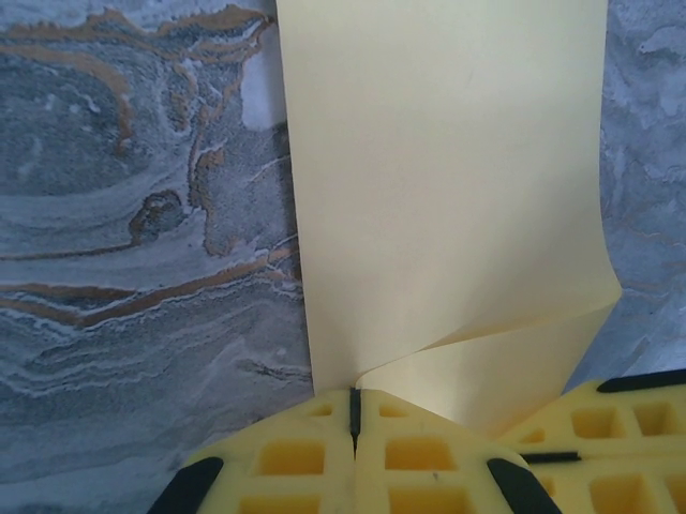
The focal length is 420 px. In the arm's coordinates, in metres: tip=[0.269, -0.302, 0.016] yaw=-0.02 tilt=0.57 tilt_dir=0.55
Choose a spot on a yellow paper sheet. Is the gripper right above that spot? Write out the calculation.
Yellow paper sheet: at (444, 117)
Going straight down, the gripper lands at: (350, 411)
Error right in the image ~ 0.021 m
Error up in the image ~ 0.065 m
Image right, in the arm's axes = (cos(yaw), sin(yaw)) = (cos(-0.02), sin(-0.02)) = (1.000, -0.020)
Image up, in the arm's axes = (-sin(yaw), cos(yaw)) = (0.020, 1.000)
Move = error right * image right + error up * image up = 0.021 * (1.000, -0.020) + 0.065 * (0.020, 1.000) = (0.022, 0.065) m
New position = tip + move = (0.269, -0.302) + (0.022, 0.065) = (0.291, -0.237) m
Distance to move = sqrt(0.022**2 + 0.065**2) = 0.069 m
Lined up (within 0.02 m)? 0.069 >= 0.02, so no
